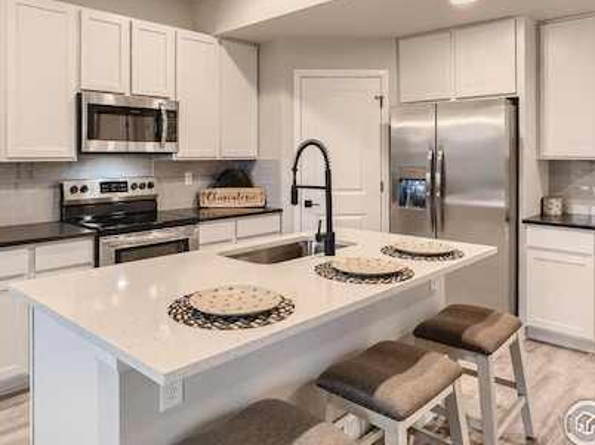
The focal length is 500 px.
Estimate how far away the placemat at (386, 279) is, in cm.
174.1
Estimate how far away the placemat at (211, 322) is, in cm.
132.8
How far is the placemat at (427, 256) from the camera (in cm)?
206.4
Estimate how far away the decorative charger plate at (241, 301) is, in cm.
142.7
